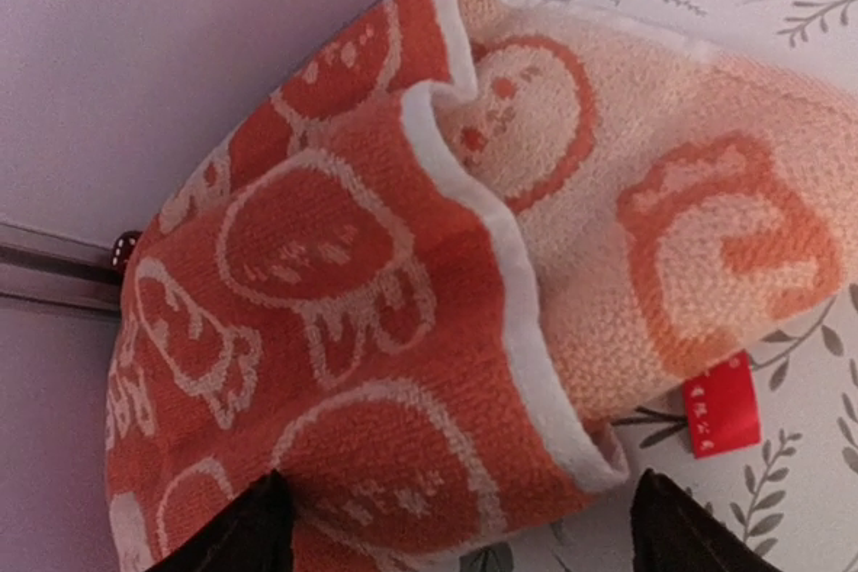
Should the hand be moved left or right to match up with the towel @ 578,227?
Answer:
Right!
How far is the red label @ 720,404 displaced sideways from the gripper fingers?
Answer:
Maybe 5.4 cm to the right.
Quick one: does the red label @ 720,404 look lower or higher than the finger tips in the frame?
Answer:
In the frame, the red label @ 720,404 appears higher than the finger tips.
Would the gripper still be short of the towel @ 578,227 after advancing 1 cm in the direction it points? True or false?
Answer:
True
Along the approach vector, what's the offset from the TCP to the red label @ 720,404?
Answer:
Around 0.7 cm forward.
